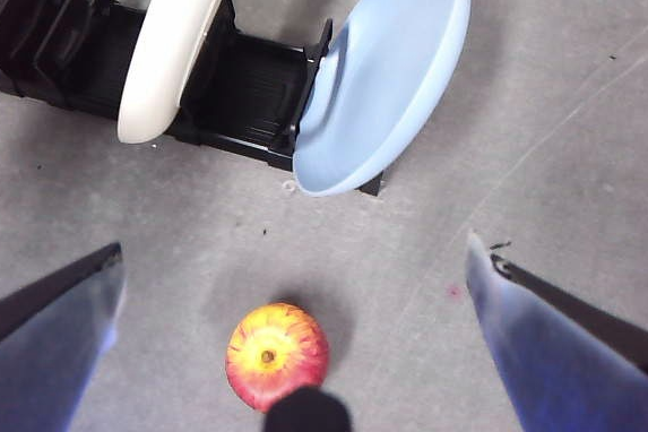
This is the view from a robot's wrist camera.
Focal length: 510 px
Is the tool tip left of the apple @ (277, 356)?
nope

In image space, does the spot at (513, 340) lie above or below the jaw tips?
below

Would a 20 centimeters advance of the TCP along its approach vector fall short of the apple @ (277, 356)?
nope

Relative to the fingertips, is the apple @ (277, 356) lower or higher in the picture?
lower

